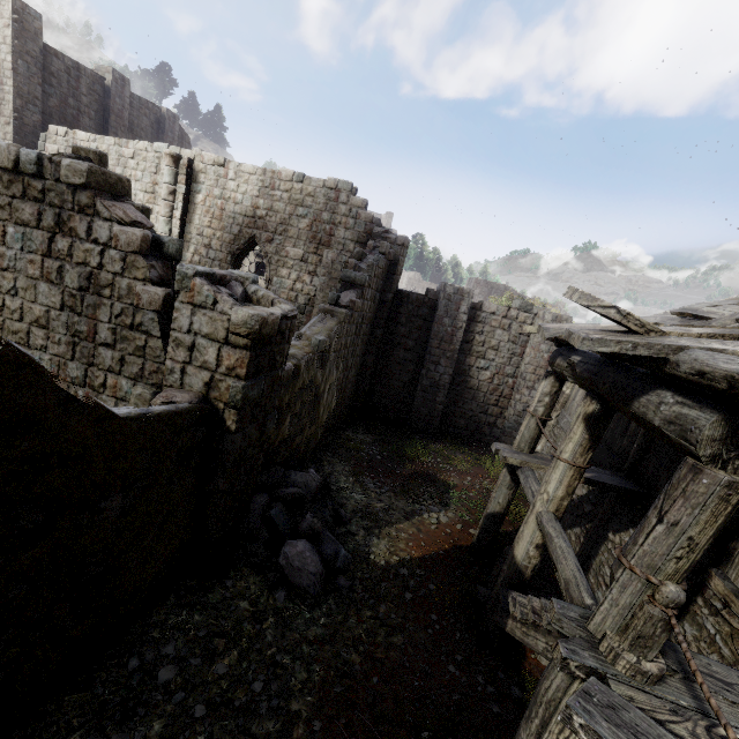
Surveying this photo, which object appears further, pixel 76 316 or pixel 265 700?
pixel 76 316

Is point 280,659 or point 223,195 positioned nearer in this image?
point 280,659

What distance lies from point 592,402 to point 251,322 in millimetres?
4850

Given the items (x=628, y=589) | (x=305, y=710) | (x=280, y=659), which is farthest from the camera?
(x=280, y=659)

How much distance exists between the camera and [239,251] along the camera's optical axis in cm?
1578

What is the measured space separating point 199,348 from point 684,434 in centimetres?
574

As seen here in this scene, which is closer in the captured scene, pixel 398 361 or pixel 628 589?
pixel 628 589

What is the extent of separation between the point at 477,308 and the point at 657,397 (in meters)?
12.3

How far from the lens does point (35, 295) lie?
6414mm

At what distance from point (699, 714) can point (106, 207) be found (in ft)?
29.6

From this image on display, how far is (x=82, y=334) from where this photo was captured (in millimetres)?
6320

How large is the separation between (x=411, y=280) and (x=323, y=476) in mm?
56562

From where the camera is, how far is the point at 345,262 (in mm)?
14844

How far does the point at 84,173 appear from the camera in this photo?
18.9 ft

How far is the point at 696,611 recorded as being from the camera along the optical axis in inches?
196

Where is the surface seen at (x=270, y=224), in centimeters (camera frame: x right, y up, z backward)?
(-408, 599, -1527)

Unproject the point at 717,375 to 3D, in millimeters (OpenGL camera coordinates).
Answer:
(2654, -48, -2816)

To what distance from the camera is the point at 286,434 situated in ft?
29.0

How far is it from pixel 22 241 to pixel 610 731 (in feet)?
31.6

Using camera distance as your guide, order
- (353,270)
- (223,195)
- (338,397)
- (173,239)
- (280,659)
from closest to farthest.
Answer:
(280,659) < (173,239) < (353,270) < (338,397) < (223,195)

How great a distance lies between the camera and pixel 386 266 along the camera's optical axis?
13.7m

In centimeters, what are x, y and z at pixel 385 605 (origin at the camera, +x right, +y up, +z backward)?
(27, -404, -633)

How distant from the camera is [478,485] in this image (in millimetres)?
11984
